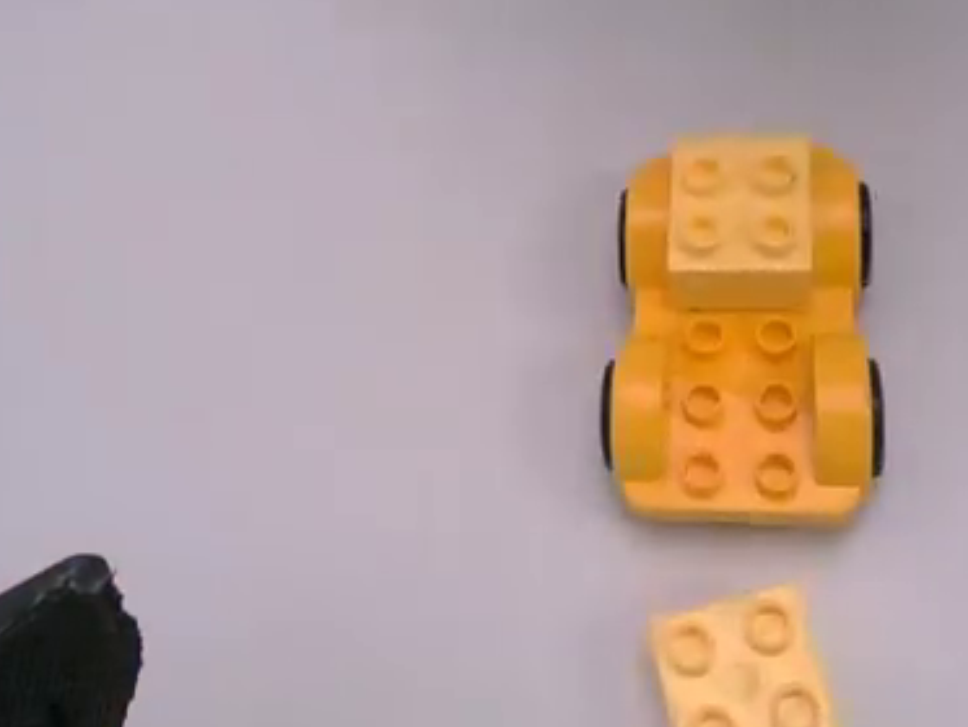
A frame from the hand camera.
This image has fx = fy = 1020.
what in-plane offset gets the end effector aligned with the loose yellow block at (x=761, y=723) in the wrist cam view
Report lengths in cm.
right by 2.9 cm, down by 9.3 cm

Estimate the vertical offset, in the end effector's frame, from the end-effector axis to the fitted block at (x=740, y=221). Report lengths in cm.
down by 2.2 cm

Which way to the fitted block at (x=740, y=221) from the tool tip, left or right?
right

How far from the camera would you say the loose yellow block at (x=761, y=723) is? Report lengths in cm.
approximately 19.2 cm

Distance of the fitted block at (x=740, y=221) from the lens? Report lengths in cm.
approximately 22.8 cm

